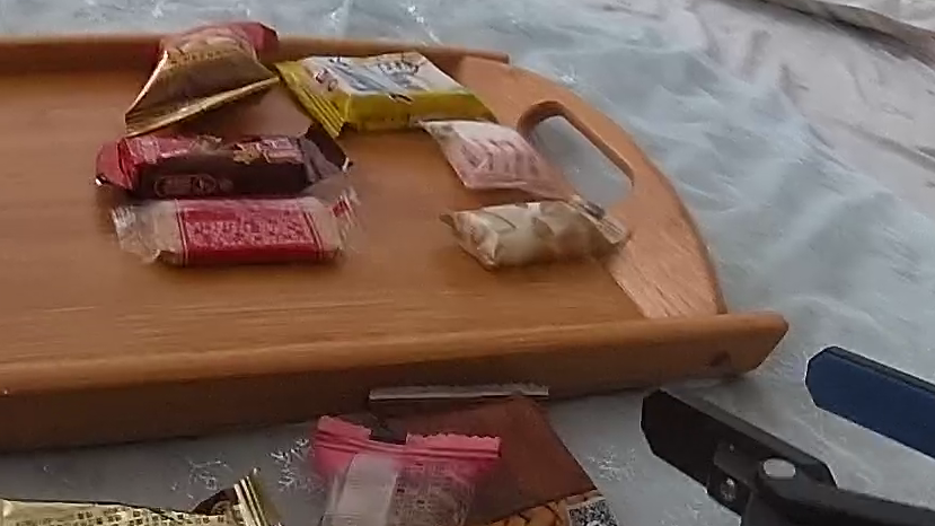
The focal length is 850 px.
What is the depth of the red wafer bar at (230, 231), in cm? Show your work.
Actual size ≈ 8.2 cm
Edges: (118, 234), (350, 228)
Apparent size = √((350 − 118)² + (234 − 228)²) = 232 px
Depth = focal length × actual size ÷ apparent size = 850 × 8.2 ÷ 232 = 30.0 cm
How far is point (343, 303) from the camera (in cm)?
27.3
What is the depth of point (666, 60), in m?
0.559
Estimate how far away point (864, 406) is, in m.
0.215
